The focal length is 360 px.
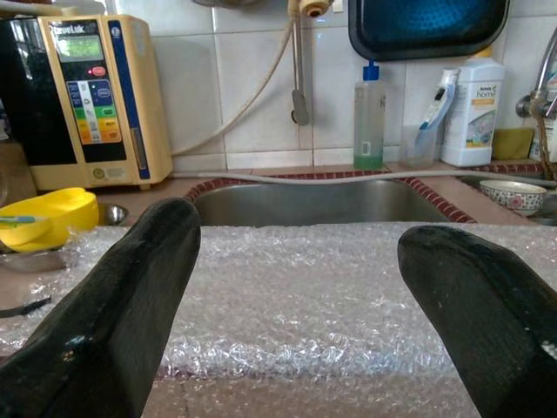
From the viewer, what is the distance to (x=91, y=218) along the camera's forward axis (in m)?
0.423

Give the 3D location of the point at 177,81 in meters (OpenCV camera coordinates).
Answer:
(-0.209, -0.257, 0.720)

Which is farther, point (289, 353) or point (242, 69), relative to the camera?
point (242, 69)

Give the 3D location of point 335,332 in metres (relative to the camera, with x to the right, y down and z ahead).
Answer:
(0.039, 0.087, 0.240)

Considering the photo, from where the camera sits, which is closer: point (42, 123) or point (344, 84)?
point (42, 123)

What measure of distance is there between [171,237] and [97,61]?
0.580 metres

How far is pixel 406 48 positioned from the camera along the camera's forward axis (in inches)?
25.40

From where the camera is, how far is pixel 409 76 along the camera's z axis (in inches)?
27.87

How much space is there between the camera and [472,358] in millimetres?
74

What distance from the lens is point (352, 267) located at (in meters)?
0.304

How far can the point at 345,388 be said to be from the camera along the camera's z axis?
0.228 m

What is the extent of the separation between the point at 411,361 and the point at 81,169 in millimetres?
596

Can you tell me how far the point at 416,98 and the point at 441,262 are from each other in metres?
0.724

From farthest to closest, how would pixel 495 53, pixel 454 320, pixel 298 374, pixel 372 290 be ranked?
1. pixel 495 53
2. pixel 372 290
3. pixel 298 374
4. pixel 454 320

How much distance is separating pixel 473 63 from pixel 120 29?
61.4 centimetres

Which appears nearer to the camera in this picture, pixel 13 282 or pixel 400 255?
pixel 400 255

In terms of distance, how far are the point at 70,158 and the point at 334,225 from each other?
485 millimetres

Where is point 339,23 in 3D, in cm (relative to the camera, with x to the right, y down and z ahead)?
(11.7, -35.4, 67.7)

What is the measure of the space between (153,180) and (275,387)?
0.476 meters

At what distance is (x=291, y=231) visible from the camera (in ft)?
1.165

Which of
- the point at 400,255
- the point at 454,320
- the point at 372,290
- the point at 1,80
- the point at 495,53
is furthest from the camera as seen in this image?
the point at 495,53

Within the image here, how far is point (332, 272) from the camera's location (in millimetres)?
301

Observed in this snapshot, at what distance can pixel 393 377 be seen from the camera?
22.4 cm
